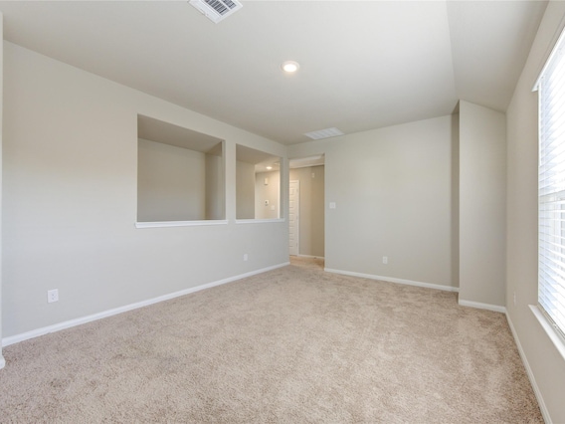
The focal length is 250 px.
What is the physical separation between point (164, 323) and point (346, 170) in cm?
368

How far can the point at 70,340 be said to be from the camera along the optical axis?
89.9 inches

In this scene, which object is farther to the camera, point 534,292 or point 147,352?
point 147,352

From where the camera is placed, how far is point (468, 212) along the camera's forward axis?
3037 mm

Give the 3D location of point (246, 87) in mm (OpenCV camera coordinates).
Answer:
(-408, -1427, 2915)

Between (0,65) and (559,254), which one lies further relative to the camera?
(0,65)

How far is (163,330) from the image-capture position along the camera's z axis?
96.9 inches

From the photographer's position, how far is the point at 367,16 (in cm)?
181

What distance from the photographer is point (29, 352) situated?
2104 millimetres

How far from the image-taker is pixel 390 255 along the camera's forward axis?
419 centimetres

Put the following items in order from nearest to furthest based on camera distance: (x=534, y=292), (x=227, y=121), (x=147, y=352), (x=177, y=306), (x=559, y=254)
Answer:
(x=559, y=254) → (x=534, y=292) → (x=147, y=352) → (x=177, y=306) → (x=227, y=121)

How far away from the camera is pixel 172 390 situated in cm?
163

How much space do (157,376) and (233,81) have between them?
277 cm

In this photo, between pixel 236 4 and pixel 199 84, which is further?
pixel 199 84

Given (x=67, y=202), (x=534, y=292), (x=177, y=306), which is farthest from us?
(x=177, y=306)

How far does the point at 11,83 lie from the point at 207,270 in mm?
2835

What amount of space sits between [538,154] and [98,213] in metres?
3.85

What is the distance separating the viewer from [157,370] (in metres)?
1.84

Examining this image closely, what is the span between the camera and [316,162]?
6162mm

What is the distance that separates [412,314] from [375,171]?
95.1 inches

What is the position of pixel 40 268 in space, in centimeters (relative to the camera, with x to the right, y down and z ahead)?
(-222, 52, 241)

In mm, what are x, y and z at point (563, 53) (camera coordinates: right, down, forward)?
(1465, -826, 1273)

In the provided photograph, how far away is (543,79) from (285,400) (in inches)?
101
